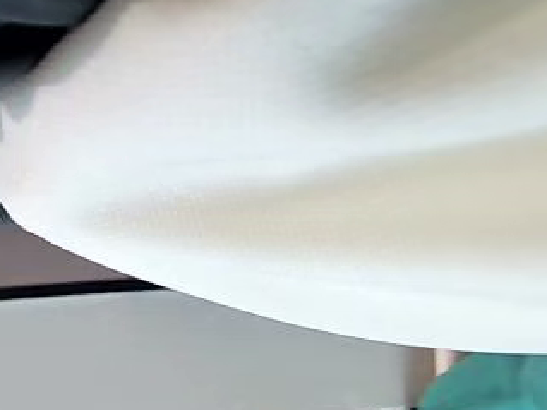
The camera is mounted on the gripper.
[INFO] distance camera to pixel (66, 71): 2.7 inches
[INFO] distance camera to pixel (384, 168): 2.7 inches
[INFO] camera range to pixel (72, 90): 2.7 inches
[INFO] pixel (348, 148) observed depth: 2.5 inches
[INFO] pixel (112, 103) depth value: 2.6 inches
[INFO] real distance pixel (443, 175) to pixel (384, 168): 0.3 inches
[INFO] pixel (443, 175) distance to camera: 2.7 inches
